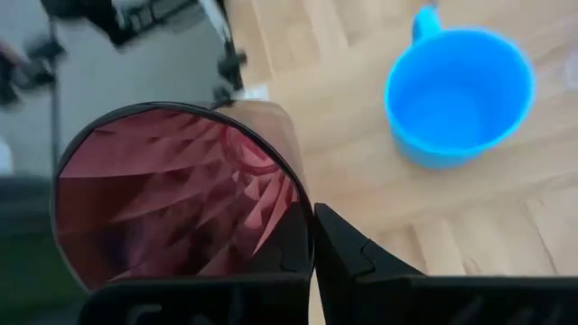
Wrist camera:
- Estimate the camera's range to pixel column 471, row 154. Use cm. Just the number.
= 18.7
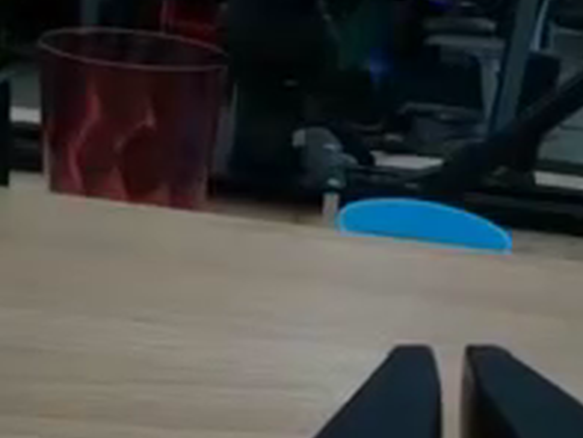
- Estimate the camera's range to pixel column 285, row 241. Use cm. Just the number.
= 28.3
